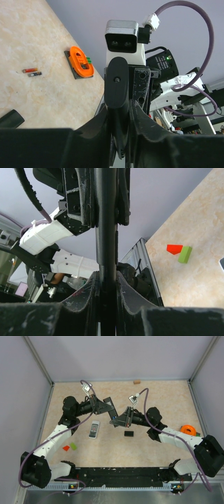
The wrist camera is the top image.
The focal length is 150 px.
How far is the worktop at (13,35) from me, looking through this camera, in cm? I'd estimate 47.1 centimeters.
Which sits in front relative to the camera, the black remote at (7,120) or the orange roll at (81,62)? The black remote, by the look of it.
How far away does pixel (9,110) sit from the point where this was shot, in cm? Looks like 37.8 centimeters.
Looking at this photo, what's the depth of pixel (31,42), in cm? It's about 51.6 centimeters away.
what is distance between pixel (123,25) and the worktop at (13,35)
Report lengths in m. Just about 0.422 meters.
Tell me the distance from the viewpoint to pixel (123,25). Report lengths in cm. It's 19.3 centimeters away.
